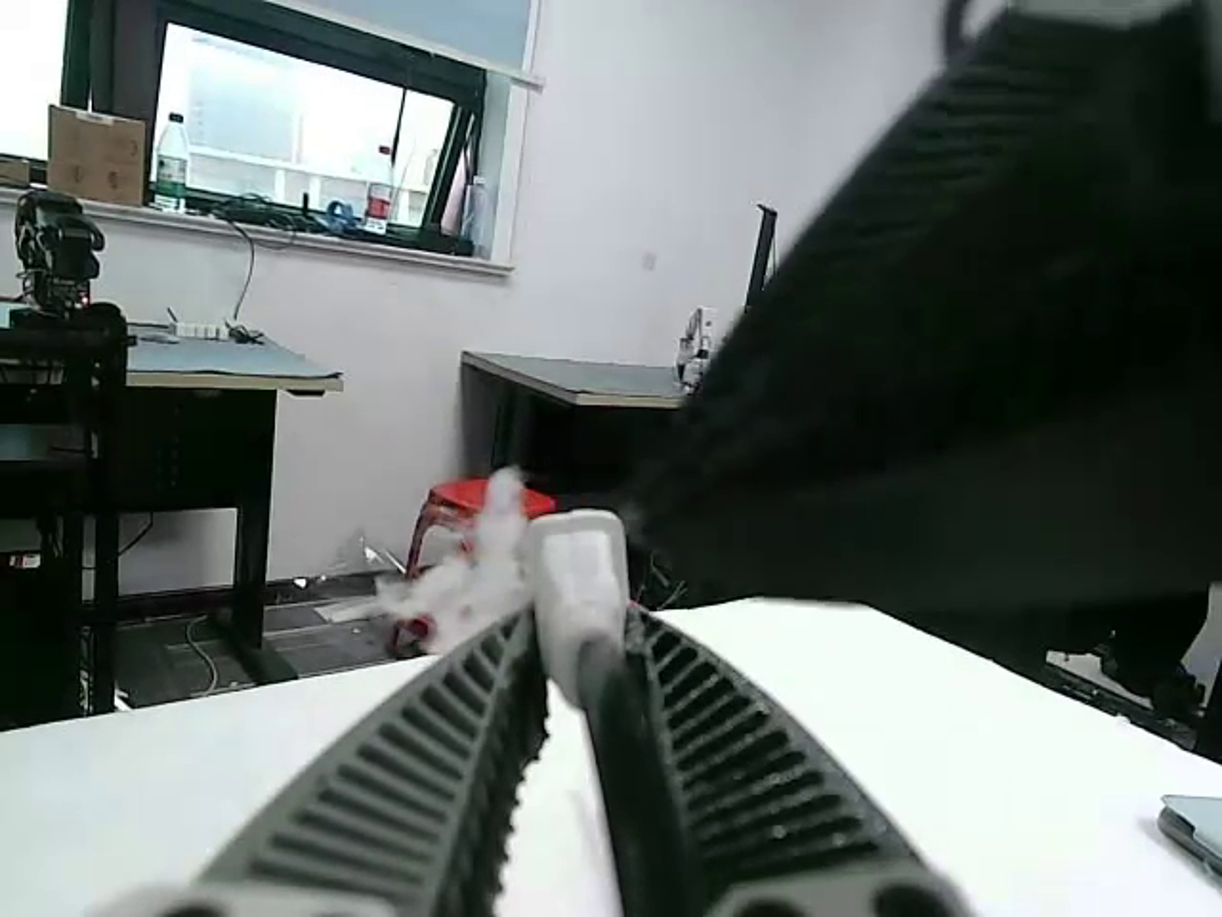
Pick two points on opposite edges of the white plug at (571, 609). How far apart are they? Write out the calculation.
Actual size ≈ 1.3 cm
Endpoints: (536, 615), (627, 602)
Size in the image = √((627 - 536)² + (615 - 602)²) = 92 px
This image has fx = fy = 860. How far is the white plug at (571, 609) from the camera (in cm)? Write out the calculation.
Depth = focal length · actual size / size in the image = 860 · 1.3 / 92 = 12.2 cm
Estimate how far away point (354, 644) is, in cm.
202.5
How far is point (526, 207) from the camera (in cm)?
254.1
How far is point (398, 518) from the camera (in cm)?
252.1
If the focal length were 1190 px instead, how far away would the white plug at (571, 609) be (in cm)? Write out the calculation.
Depth = focal length · actual size / size in the image = 1190 · 1.3 / 92 = 16.8 cm
